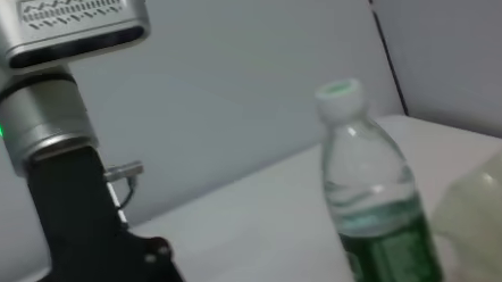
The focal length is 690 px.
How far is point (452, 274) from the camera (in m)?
0.515
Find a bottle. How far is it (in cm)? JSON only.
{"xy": [369, 189], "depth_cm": 44.2}
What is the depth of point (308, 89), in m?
0.892
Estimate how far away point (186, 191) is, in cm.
88.0
